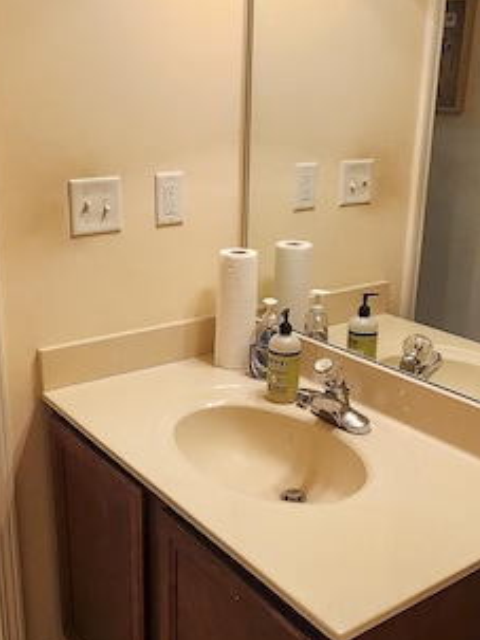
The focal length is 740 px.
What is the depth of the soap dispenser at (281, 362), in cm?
158.2
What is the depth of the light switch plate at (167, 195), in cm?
173.3
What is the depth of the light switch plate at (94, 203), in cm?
162.1
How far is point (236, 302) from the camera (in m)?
1.732
